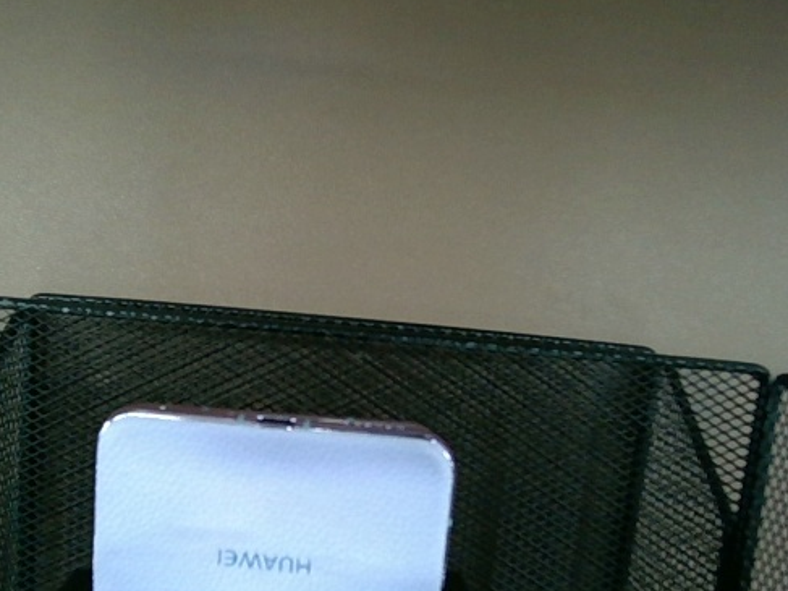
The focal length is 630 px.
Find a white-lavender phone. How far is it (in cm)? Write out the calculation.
Pixel: (274, 523)
Endpoints: (92, 578), (441, 585)
Size in pixels = √((441 − 92)² + (585 − 578)²) = 349 px
Actual size ≈ 7.3 cm
Distance = focal length × actual size / size in pixels = 630 × 7.3 / 349 = 13.2 cm
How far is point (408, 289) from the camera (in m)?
0.239
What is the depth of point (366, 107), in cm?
23.2
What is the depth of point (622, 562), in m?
0.249
